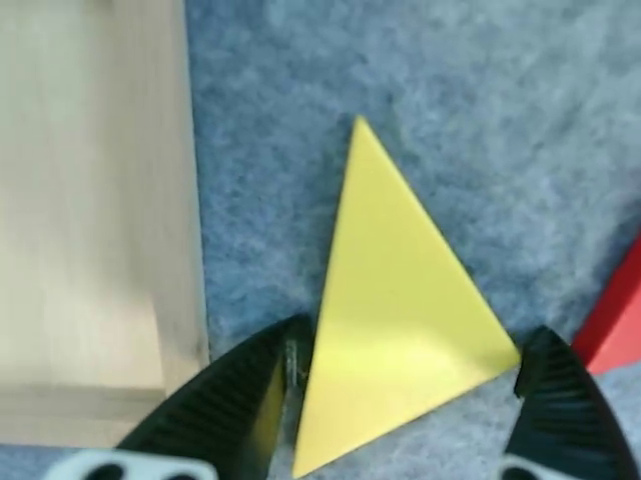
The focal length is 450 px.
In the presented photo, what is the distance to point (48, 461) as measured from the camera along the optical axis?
0.445 feet

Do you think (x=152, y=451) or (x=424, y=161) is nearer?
(x=152, y=451)

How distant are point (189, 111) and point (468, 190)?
0.207ft

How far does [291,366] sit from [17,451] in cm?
9.3

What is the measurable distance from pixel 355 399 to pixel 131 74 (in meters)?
0.088

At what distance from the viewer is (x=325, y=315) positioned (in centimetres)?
10.6

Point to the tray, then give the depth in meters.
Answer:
(90, 199), 0.103 meters

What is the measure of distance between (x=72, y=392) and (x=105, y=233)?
0.159 ft

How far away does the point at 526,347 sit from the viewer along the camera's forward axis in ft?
0.351

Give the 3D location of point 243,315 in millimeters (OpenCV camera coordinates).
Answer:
(-22, 19, 115)

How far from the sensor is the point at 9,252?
108 mm

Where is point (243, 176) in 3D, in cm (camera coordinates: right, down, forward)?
(-2.0, -1.4, 10.2)

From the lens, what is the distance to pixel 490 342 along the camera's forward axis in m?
0.107

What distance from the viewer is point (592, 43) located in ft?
0.295

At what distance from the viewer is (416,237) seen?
0.098 meters

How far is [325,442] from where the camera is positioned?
0.118 m

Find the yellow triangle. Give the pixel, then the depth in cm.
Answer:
[401, 300], 10.4 cm

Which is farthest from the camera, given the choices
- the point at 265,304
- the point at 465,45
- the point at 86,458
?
the point at 265,304

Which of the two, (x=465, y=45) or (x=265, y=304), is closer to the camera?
(x=465, y=45)
